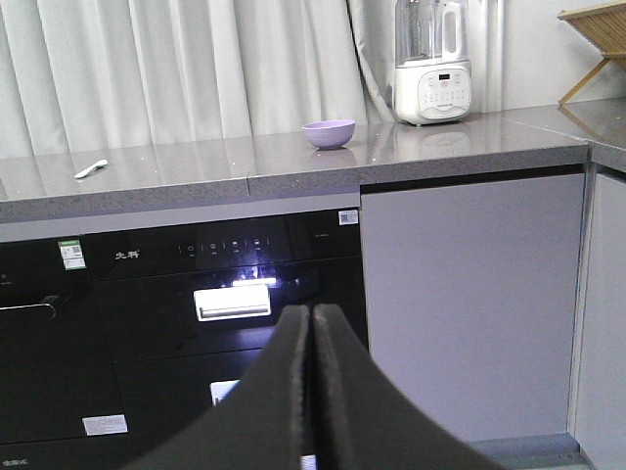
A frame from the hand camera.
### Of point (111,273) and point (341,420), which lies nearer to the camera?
point (341,420)

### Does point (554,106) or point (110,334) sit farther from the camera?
point (554,106)

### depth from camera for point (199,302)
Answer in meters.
1.097m

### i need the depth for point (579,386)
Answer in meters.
1.134m

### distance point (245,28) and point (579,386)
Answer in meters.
1.339m

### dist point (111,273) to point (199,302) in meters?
0.198m

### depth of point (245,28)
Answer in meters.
1.536m

